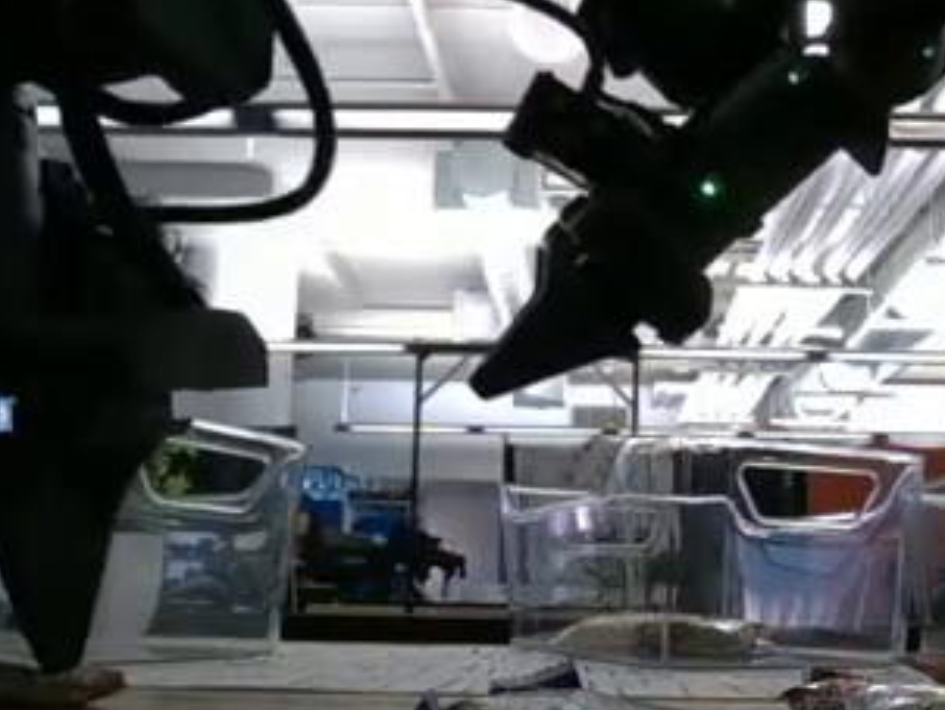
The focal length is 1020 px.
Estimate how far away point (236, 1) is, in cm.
25.6
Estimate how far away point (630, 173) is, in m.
0.437
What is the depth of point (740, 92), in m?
0.445
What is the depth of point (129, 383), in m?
0.233
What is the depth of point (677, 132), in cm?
44.0
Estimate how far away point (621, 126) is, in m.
0.431
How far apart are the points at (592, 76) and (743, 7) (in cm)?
9.1
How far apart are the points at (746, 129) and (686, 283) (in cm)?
10.0
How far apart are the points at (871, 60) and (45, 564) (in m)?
0.384
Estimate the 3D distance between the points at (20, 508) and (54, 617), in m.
0.037
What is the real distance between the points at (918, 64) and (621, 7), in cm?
13.6
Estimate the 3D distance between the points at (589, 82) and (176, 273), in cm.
18.3
